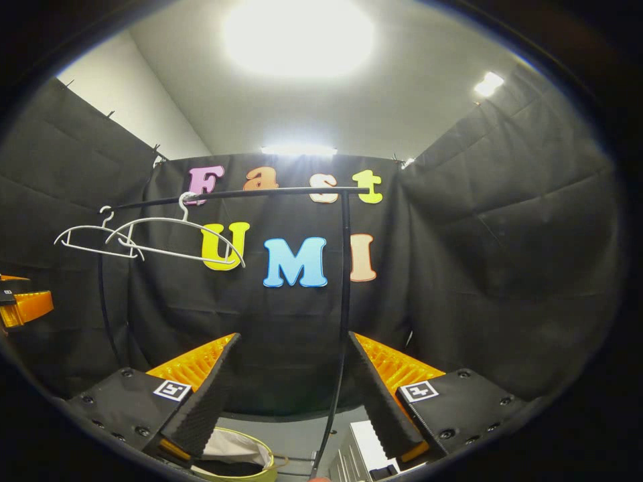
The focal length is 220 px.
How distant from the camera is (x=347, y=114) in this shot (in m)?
2.302

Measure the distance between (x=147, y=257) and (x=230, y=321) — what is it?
675 millimetres

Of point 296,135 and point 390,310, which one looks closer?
point 390,310

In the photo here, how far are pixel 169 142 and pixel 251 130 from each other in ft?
3.794

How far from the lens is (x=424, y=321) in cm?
90.8

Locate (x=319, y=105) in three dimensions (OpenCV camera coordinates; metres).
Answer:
(0.027, -1.868, 2.137)

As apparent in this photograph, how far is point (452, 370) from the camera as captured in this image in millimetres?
607

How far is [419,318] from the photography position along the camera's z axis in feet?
3.132

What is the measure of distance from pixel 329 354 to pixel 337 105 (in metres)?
2.788

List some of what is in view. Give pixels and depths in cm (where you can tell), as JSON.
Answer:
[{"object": "rail", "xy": [242, 195], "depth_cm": 50.3}, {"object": "hamper", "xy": [242, 456]}]

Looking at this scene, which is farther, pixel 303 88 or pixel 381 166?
pixel 303 88

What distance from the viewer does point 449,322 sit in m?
0.745

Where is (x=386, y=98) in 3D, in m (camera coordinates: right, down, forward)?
(0.819, -1.884, 1.920)

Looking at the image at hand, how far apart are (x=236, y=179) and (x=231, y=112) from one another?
1740 millimetres

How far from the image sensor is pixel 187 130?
7.276 feet

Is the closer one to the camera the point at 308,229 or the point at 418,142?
the point at 308,229

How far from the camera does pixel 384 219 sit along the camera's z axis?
128.5 cm

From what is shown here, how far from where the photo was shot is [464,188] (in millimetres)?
742
